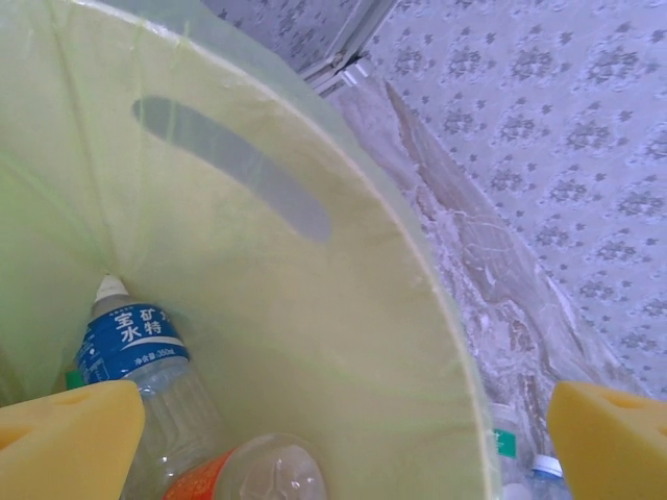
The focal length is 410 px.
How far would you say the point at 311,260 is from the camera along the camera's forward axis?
0.177 metres

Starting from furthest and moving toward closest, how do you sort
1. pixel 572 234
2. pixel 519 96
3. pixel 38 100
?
pixel 572 234 > pixel 519 96 > pixel 38 100

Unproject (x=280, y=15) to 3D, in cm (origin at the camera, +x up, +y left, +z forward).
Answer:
(23.7, 5.8, 40.7)

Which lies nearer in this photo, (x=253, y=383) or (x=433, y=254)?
(x=253, y=383)

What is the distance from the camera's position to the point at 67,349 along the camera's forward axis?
10.24 inches

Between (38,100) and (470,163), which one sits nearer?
(38,100)

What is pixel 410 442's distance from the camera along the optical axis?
0.500ft

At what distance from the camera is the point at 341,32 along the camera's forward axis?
1.931 feet

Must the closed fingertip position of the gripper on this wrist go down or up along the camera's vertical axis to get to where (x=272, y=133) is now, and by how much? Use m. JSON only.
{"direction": "up", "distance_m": 0.076}

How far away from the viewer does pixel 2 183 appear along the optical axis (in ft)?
0.576

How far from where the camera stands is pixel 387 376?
6.39 inches

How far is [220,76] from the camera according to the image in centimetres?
13.1

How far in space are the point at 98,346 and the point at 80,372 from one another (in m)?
0.022

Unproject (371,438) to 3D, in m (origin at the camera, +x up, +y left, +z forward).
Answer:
(-0.079, -0.014, 0.171)

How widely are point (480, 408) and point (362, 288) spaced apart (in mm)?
60

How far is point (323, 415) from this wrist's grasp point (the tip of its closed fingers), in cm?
11.4

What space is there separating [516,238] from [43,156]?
62.6 cm

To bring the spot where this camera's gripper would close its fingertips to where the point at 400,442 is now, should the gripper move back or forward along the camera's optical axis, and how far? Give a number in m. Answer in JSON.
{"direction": "forward", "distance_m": 0.063}

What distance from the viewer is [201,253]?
220mm

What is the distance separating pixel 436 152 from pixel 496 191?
4.66 inches

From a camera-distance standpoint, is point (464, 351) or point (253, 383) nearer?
point (464, 351)

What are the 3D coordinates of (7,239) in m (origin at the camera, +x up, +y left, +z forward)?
(0.006, 0.172, 0.210)

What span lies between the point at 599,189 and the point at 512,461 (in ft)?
1.231

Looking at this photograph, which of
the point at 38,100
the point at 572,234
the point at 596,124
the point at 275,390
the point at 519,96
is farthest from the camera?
the point at 572,234

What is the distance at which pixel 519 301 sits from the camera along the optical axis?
60.4 centimetres

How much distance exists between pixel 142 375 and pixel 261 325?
9.3 centimetres

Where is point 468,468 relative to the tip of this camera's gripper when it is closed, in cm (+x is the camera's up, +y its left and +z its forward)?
(-3.5, -4.0, 3.7)
